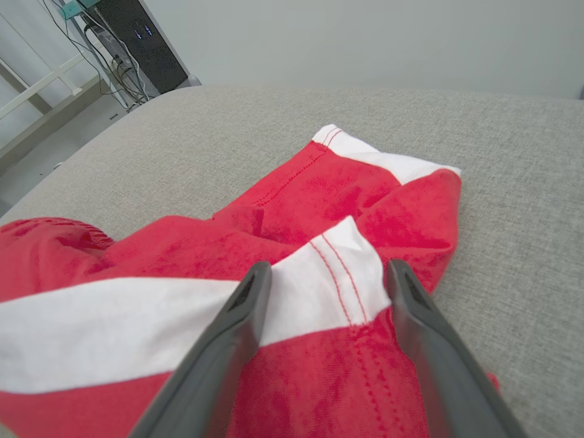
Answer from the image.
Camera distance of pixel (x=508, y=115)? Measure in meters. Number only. 0.184
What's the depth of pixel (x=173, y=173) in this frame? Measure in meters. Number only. 0.270
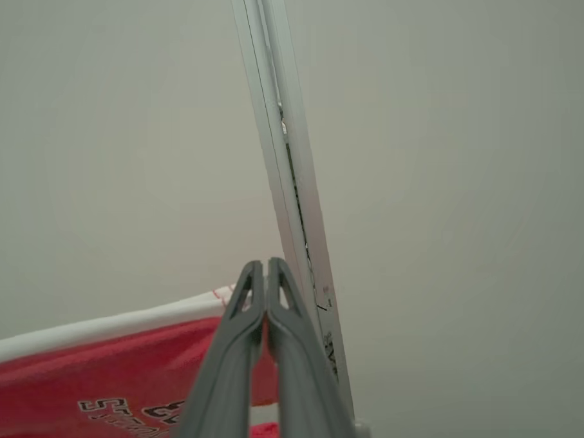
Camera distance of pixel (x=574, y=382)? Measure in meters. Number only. 0.426
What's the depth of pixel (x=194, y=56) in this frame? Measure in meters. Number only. 0.397
